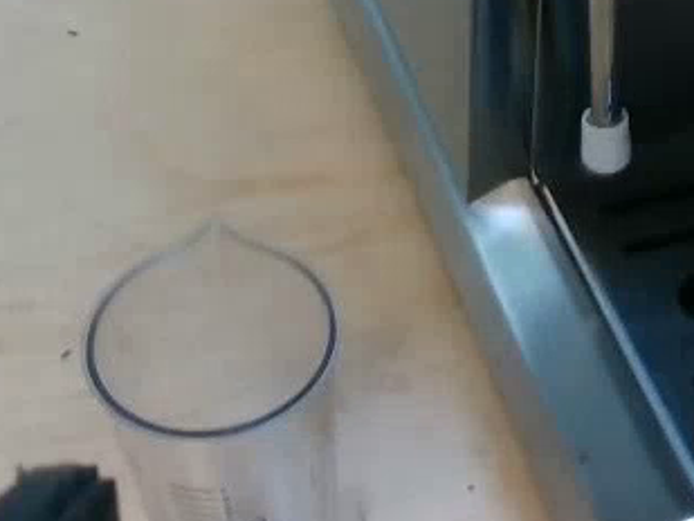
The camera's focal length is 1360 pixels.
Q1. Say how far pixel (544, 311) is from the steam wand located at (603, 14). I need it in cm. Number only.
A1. 8.3

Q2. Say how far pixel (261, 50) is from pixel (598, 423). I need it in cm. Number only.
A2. 23.5

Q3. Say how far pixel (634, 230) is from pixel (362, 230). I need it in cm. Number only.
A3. 11.0

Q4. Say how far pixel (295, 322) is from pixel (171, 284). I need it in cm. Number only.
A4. 2.9

